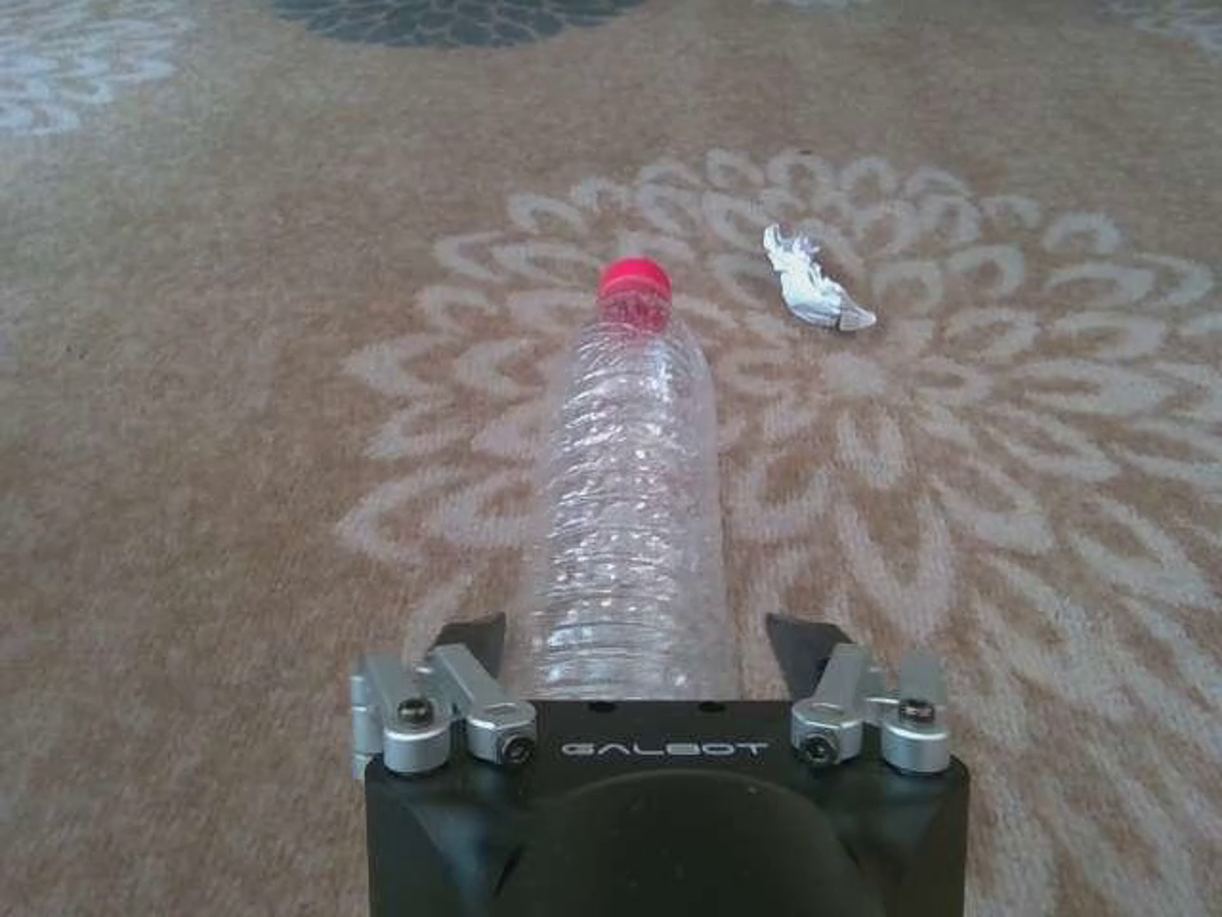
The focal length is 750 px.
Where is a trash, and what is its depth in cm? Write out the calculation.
Position in the image: (812, 295)
Edges: (765, 232), (849, 332)
Apparent span = sqrt((849 - 765)**2 + (332 - 232)**2) = 131 px
Actual span ~ 6.7 cm
Distance = focal length * actual span / apparent span = 750 * 6.7 / 131 = 38.4 cm
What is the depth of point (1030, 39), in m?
0.61
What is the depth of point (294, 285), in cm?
37.7
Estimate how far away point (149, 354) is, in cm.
34.2
